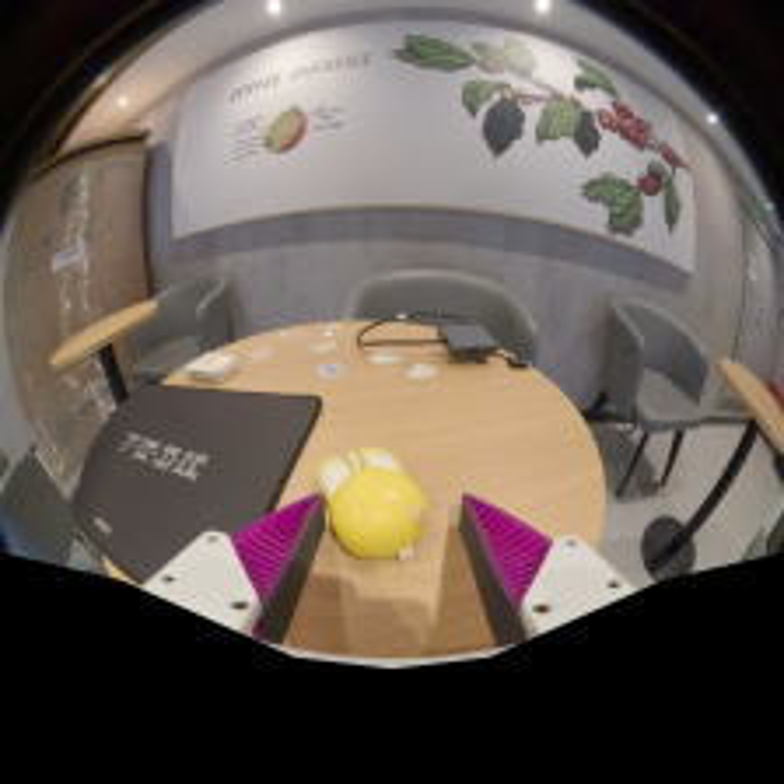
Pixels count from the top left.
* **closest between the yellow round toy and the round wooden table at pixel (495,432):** the yellow round toy
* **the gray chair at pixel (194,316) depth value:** 58.8 inches
